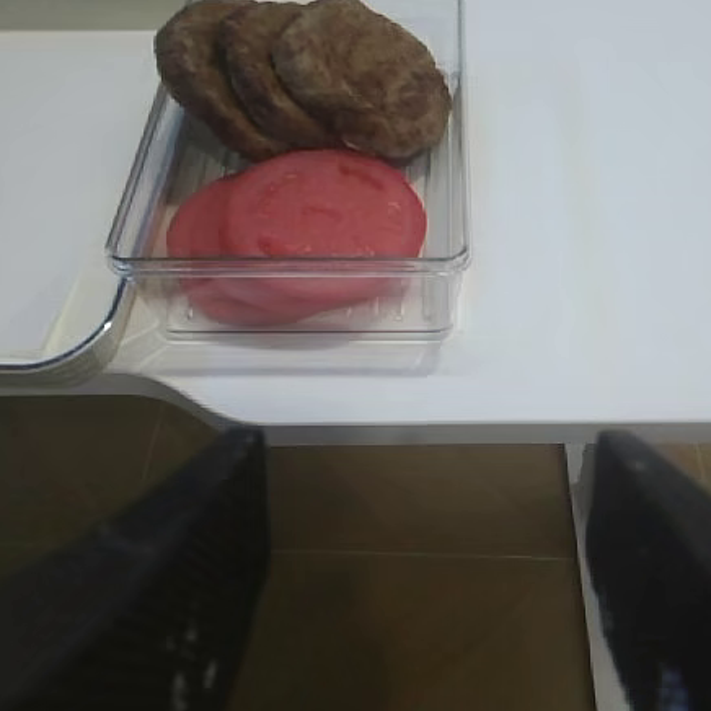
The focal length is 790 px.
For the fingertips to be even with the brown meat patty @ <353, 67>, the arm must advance 27 cm.
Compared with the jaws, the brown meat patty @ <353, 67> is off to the left.
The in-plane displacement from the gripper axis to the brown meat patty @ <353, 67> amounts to 3 cm left and 4 cm up.
